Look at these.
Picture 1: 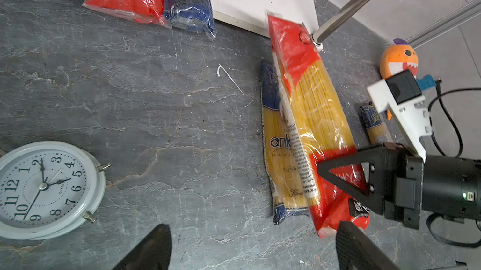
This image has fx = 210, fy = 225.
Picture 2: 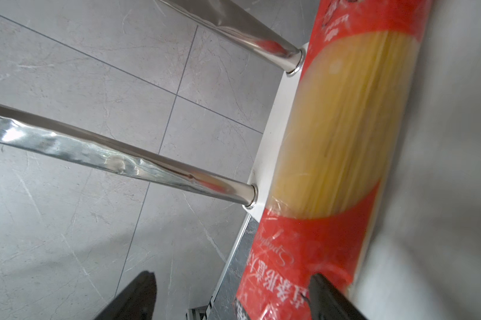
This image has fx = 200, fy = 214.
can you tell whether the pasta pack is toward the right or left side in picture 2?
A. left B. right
B

